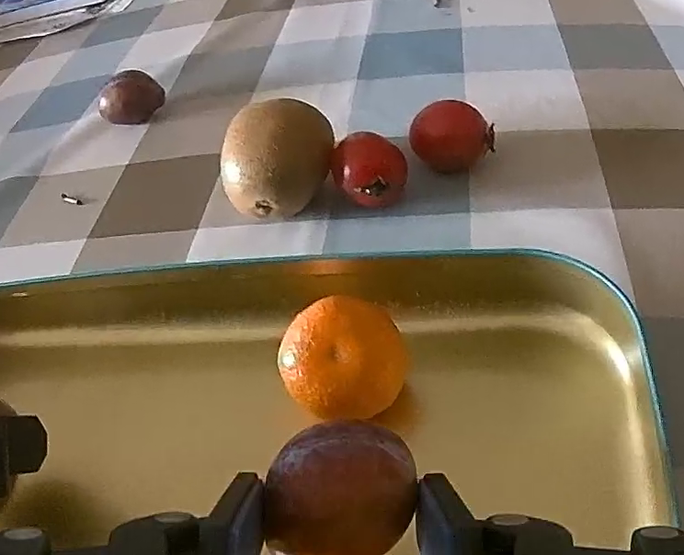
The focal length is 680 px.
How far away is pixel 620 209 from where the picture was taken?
28.4 centimetres

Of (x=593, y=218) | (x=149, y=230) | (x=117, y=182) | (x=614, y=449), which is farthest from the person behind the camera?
(x=117, y=182)

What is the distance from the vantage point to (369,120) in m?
0.364

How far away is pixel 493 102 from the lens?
35.9 centimetres

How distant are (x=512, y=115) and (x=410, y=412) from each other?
0.620 feet

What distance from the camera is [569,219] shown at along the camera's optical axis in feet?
0.933

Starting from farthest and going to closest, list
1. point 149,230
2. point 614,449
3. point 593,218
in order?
point 149,230
point 593,218
point 614,449

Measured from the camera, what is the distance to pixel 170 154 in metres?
0.377

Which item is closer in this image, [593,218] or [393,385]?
[393,385]

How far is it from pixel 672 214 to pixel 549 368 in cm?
10.6

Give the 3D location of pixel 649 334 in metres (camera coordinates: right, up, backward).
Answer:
(0.114, -0.020, -0.235)

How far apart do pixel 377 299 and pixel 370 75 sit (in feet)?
0.654

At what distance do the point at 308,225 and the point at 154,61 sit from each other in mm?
248

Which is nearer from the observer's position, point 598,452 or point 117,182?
point 598,452

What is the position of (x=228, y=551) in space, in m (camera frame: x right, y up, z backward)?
(-0.017, -0.041, -0.095)

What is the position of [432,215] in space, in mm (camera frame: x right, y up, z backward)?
(40, 28, -300)

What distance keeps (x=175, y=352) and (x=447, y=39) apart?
0.899 feet

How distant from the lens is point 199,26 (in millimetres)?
512

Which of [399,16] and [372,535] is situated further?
[399,16]

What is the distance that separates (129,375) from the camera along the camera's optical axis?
26.0 centimetres

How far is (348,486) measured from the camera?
0.427 feet

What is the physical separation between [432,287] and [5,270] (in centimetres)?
22.8

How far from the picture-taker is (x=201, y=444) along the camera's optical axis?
0.233 meters
